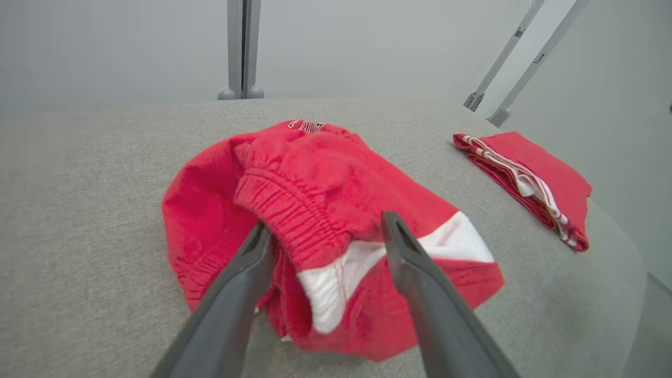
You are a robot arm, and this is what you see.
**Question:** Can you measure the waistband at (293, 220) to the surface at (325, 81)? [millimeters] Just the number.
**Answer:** 714

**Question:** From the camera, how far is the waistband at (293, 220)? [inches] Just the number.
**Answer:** 3.7

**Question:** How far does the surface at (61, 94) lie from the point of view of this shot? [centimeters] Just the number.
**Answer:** 43.3

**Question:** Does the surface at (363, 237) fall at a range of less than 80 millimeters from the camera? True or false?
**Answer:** false

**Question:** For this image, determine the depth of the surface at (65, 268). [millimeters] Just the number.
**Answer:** 146

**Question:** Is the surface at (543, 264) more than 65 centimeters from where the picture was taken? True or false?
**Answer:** false

